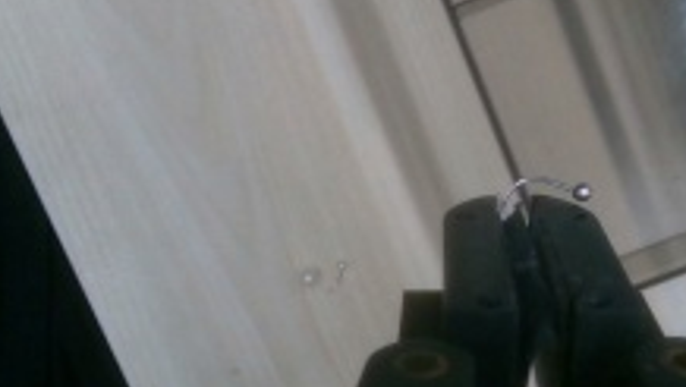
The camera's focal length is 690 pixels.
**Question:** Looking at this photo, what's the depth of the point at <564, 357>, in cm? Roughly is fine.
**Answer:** 8 centimetres

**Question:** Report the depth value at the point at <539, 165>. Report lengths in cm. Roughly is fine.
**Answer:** 23 centimetres

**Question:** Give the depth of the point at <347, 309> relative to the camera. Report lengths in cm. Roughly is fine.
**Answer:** 25 centimetres

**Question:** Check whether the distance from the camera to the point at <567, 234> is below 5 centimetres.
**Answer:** nope

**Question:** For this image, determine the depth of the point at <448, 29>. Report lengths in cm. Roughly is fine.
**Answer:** 23 centimetres

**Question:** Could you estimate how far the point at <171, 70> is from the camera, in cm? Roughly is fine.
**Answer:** 25 centimetres

